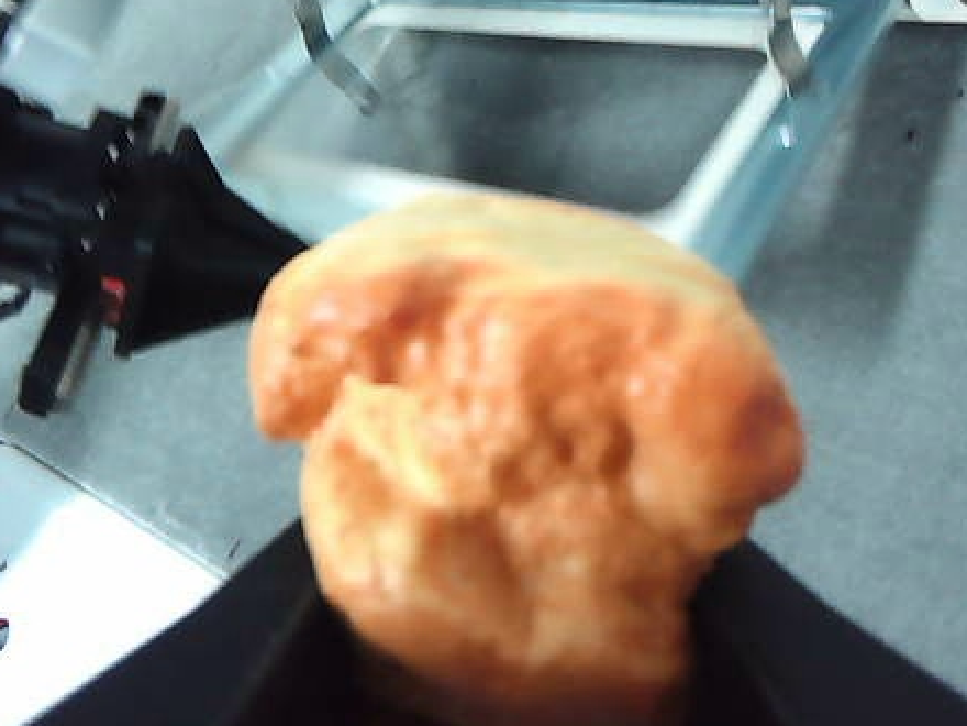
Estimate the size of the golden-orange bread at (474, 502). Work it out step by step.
Physical size ≈ 5.0 cm
Opposite edges: (383, 692), (611, 218)
Apparent size = sqrt((611 - 383)^2 + (692 - 218)^2) = 526 px
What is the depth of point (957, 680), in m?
0.286
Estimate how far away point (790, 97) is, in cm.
36.0
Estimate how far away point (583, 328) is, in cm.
8.1
